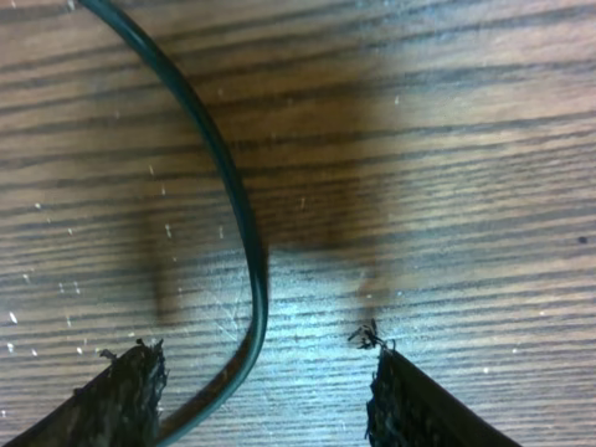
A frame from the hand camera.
Question: Depth to the point at (270, 255), please. I need it in inches.
Answer: 4 in

Question: Estimate, in the real 3D scene, the distance from the point at (437, 143) to the point at (132, 88). I need it in inches.
Answer: 3 in

Question: What's the distance to the point at (560, 165) from the camera position, in inches?
Answer: 4 in

Question: Give the depth of the point at (489, 188) relative to the camera. I need it in inches.
Answer: 4 in

Question: Depth to the point at (132, 88), please. I need it in inches.
Answer: 3 in

Question: The point at (154, 104) and the point at (489, 188): distance, in inches?
Answer: 3 in

Question: How far is the point at (437, 143) from where the picture was taken, in inches?
Answer: 4 in

Question: How far off is the point at (328, 68) from whoever took this picture, in inches?
Answer: 3 in

